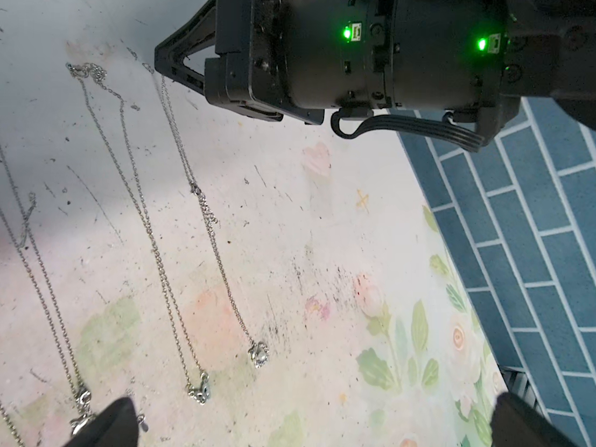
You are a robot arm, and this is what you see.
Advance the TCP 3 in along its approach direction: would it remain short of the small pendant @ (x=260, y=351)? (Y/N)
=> Y
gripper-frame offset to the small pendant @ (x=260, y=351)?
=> It's 0.038 m left, 0.119 m down and 0.118 m forward in the gripper's frame.
